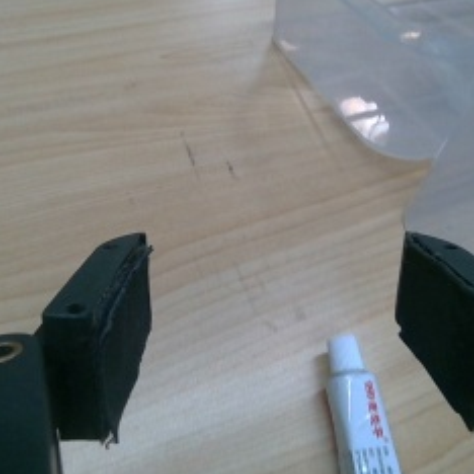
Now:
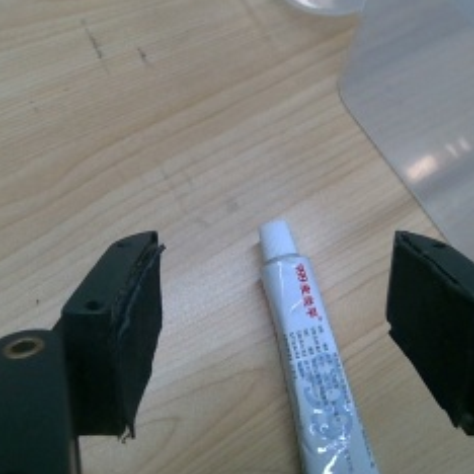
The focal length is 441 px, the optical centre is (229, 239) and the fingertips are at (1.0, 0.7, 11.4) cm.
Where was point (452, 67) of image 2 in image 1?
out of view
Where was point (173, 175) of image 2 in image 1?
[247, 277]
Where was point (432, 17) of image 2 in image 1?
out of view
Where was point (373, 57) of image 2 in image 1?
[442, 199]
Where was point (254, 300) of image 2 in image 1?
[316, 411]
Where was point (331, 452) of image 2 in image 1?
out of view
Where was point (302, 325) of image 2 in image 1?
[368, 444]
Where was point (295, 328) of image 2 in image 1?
[361, 446]
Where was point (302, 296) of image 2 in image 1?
[369, 414]
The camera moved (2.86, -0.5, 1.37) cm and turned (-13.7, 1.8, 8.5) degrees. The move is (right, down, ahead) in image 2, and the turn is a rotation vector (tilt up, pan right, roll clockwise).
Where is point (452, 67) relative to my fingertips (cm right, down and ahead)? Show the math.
In image 1: out of view, so can't triangulate
Depth by eye ~ 16.5 cm
Right of the camera = (x - centre x) * depth / focal length = (452 - 229) * 16.5 / 441 = 8.3 cm
Down from the camera = (y - centre y) * depth / focal length = (67 - 239) * 16.5 / 441 = -6.4 cm
Offset = (right, down, depth) - fingertips = (8.3, -6.4, 16.5) - (1.0, 0.7, 11.4) = (7.3, -7.1, 5.1) cm
Would the fingertips close on that exact spot? no
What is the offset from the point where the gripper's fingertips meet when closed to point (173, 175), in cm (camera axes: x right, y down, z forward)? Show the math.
In image 1: (247, 277)
Lens distortion: small
Corrected for the turn = (247, 277) rotated by (13.7, -1.8, -8.5) degrees = (231, 169)
Shift in x = 231 - 173 = 58 px
Pixels from centre = 231 - 229 = 2 px
Depth = (focal length * move right - pixels from centre * move ahead) / shift = (441 * 2.86 - 2 * 1.37) / 58 = (1261.26 - 2.74) / 58 = 1258.52 / 58 = 21.7 cm
Right of the camera = (x - centre x) * depth / focal length = (173 - 229) * 21.7 / 441 = -2.8 cm
Down from the camera = (y - centre y) * depth / focal length = (175 - 239) * 21.7 / 441 = -3.1 cm
Offset = (right, down, depth) - fingertips = (-2.8, -3.1, 21.7) - (1.0, 0.7, 11.4) = (-3.8, -3.8, 10.3) cm
Would the fingertips close on that exact spot? no
